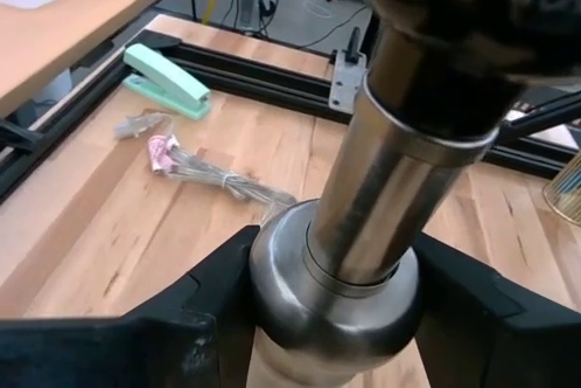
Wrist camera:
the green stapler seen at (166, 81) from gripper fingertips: 0.37 metres
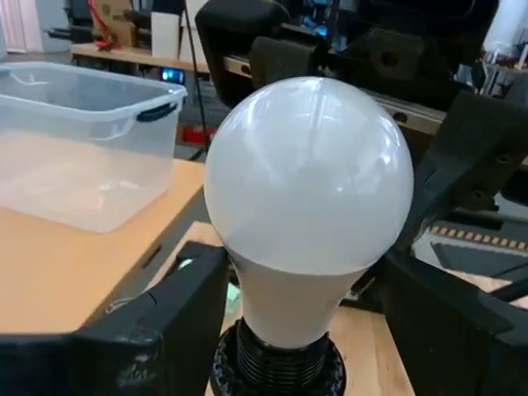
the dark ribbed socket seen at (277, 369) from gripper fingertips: 0.04 metres
